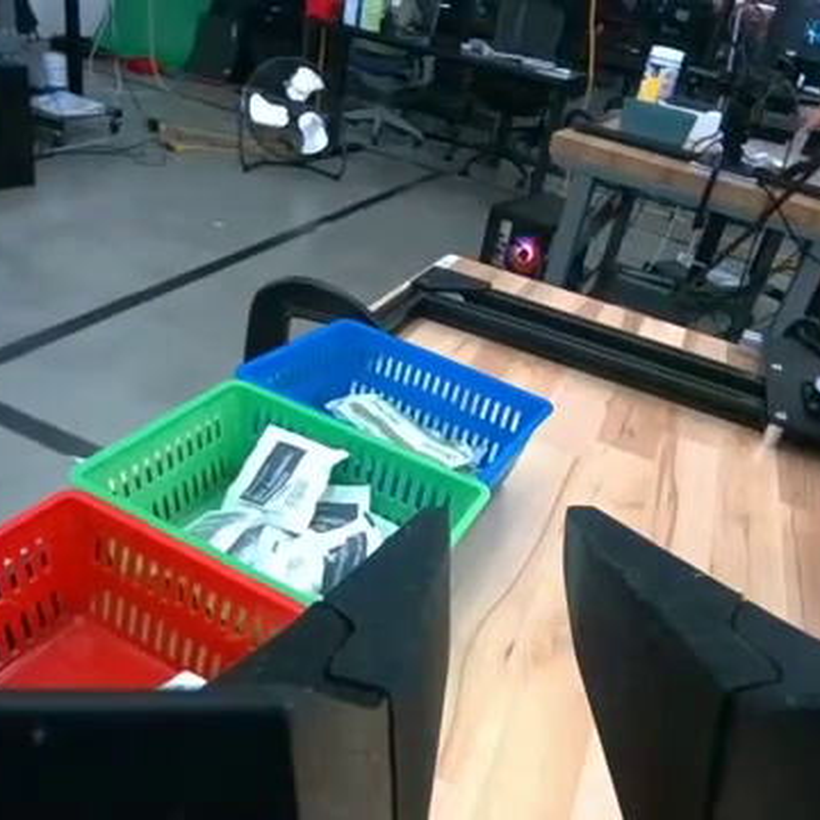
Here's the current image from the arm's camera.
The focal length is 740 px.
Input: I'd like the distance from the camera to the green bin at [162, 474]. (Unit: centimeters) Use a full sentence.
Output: Judging by eye, the green bin at [162, 474] is 35.0 cm from the camera.
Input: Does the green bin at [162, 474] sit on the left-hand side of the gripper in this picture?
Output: Yes.
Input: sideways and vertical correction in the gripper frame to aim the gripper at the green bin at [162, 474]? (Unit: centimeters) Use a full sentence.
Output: It's 14.5 cm to the left and 9.0 cm down in the gripper's frame.
